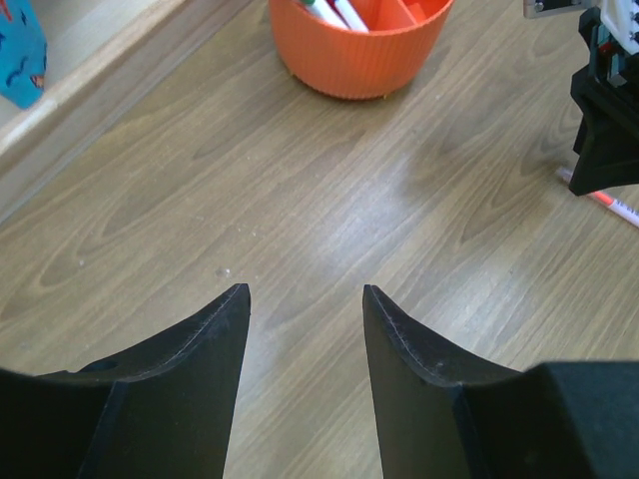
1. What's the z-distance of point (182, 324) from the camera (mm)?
102 millimeters
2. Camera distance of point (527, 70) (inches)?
15.3 inches
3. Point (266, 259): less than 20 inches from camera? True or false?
true
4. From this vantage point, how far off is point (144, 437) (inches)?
2.5 inches
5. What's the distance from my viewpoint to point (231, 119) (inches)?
13.7 inches
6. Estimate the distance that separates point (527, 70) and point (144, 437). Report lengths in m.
0.451 meters
